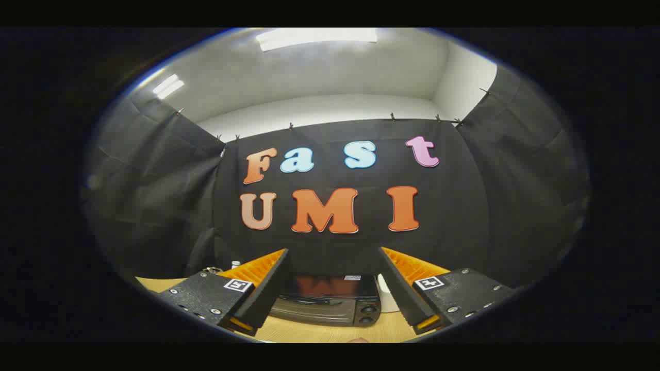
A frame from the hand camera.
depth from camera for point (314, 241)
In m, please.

1.033 m

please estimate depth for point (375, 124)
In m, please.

1.290 m

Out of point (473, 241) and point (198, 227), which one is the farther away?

point (198, 227)

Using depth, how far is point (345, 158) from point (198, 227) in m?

1.356 m

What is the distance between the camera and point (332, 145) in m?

1.262 m

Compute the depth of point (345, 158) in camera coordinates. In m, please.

1.188 m

